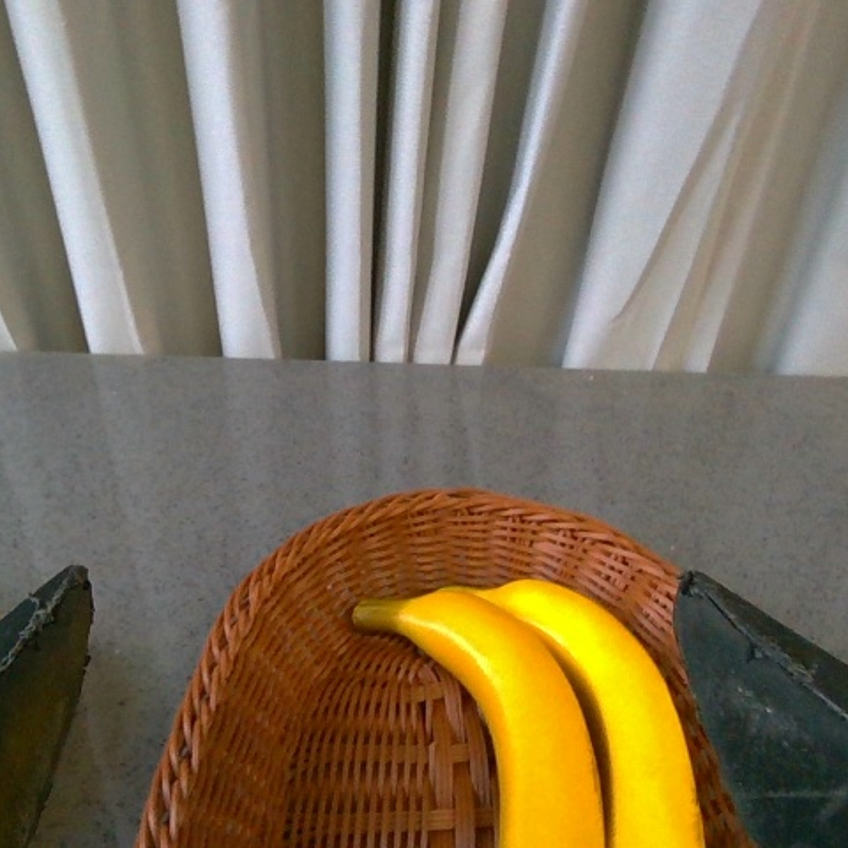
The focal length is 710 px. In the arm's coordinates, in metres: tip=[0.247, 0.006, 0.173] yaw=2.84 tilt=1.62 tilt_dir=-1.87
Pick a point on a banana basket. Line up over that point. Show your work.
Banana basket: pixel (290, 583)
Going straight down, the gripper lands: below the picture
Error right in the picture ≈ -0.032 m
Error up in the picture ≈ 0.197 m
Picture right, in the arm's axes = (cos(yaw), sin(yaw)) = (cos(2.84), sin(2.84)) = (-0.955, 0.297)
Picture up, in the arm's axes = (-sin(yaw), cos(yaw)) = (-0.297, -0.955)
Move = error right · picture right + error up · picture up = -0.032 · (-0.955, 0.297) + 0.197 · (-0.297, -0.955) = (-0.028, -0.198) m
New position = tip + move = (0.247, 0.006) + (-0.028, -0.198) = (0.219, -0.192) m
Length of the move = √((-0.028)² + (-0.198)²) = 0.200 m
Lined up before moving (within 0.02 m)? 0.200 ≥ 0.02, so no
